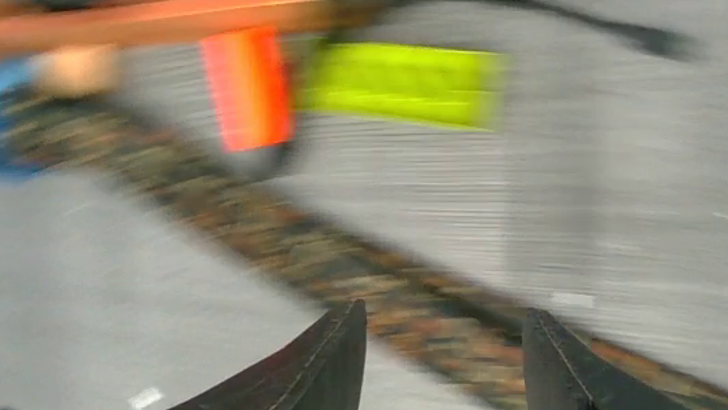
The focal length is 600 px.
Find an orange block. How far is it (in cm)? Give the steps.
Pixel: (245, 63)
Edges: (237, 32), (263, 146)
Apparent span = √((263 − 237)² + (146 − 32)²) = 117 px
Physical span ≈ 5.5 cm
Distance = focal length × physical span / apparent span = 600 × 5.5 / 117 = 28.2 cm
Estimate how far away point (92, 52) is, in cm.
34.2
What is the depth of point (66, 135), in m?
0.335
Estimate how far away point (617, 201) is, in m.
0.242
